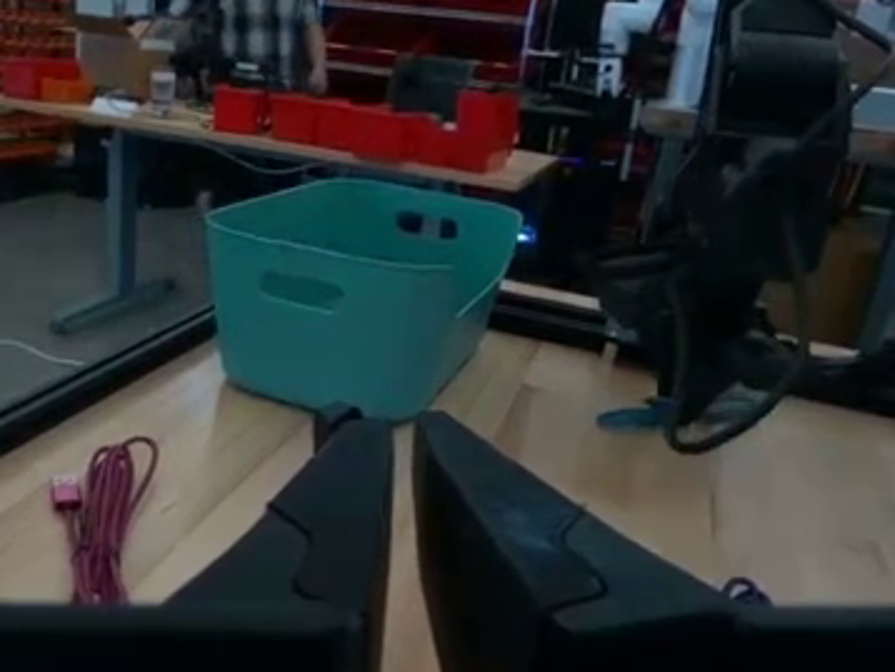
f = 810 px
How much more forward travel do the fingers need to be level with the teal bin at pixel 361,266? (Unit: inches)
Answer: Looks like 15.1 in.
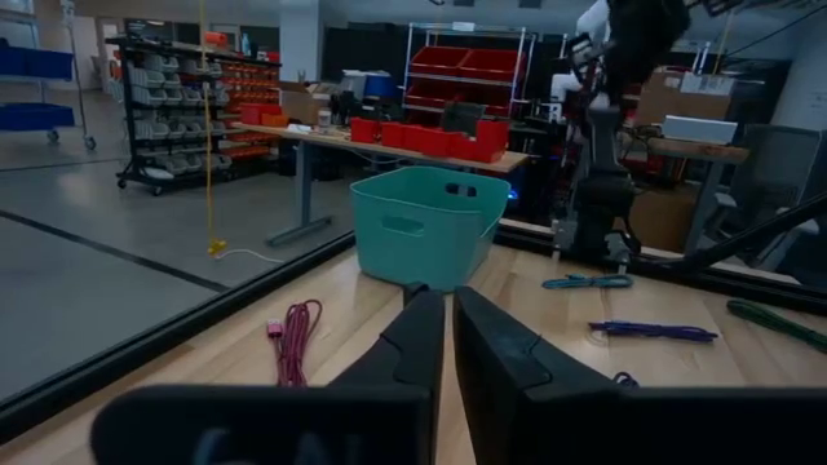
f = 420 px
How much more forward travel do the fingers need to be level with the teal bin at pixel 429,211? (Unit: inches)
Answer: Looks like 15.1 in.
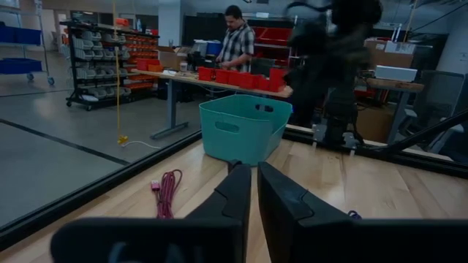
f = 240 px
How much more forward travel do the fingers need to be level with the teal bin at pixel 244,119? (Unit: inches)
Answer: Looks like 15.1 in.
